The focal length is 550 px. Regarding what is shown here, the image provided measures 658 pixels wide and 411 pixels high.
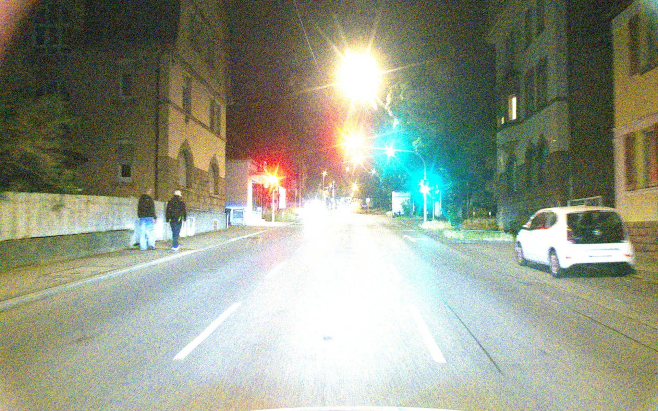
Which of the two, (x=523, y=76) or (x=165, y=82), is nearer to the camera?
(x=165, y=82)

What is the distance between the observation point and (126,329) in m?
6.90

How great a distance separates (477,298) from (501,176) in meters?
21.8

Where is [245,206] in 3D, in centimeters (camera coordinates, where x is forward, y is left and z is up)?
(3676, 592, -25)

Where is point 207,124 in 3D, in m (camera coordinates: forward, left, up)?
(26.47, 6.08, 3.55)

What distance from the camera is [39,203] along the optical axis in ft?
40.8

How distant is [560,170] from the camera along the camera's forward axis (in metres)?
21.4

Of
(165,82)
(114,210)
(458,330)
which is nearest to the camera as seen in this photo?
(458,330)

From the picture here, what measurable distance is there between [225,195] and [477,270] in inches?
751

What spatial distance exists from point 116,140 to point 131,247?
5827 millimetres

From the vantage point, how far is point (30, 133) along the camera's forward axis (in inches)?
477

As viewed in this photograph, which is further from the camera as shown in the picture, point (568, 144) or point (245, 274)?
point (568, 144)

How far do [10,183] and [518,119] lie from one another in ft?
71.5

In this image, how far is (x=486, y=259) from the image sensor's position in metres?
16.0

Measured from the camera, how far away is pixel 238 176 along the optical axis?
37040 mm

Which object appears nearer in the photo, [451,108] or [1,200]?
[1,200]

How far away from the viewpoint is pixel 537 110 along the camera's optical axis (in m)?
24.0

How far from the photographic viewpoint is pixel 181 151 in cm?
2243

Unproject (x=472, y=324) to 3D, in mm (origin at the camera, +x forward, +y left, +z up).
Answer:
(7324, -1821, -1542)

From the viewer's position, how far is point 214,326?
700 cm

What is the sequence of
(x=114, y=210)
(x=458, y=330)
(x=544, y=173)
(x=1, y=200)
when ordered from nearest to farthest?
(x=458, y=330), (x=1, y=200), (x=114, y=210), (x=544, y=173)

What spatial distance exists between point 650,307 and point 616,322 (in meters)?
1.56

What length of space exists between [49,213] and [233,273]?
4504mm
